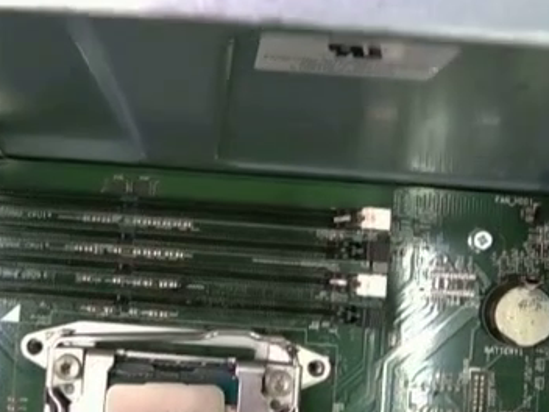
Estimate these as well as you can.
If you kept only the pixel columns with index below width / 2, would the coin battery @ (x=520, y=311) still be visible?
no
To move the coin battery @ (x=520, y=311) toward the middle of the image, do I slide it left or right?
left
